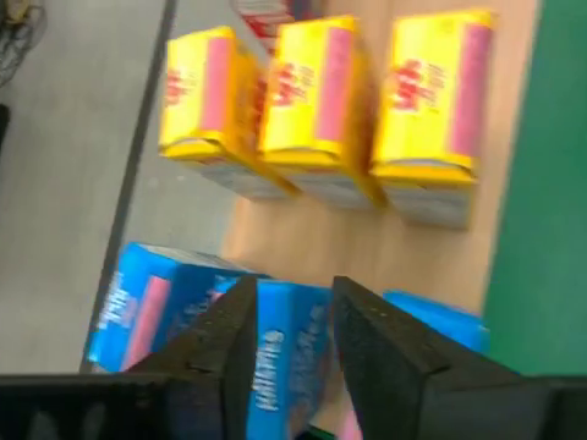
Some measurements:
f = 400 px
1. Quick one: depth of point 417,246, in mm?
280 millimeters.
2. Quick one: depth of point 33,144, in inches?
76.2 inches.
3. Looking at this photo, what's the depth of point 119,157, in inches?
67.1 inches.
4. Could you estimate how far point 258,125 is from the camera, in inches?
9.6 inches.
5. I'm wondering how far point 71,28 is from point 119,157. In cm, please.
88.4 centimeters.
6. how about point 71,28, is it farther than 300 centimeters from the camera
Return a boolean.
False
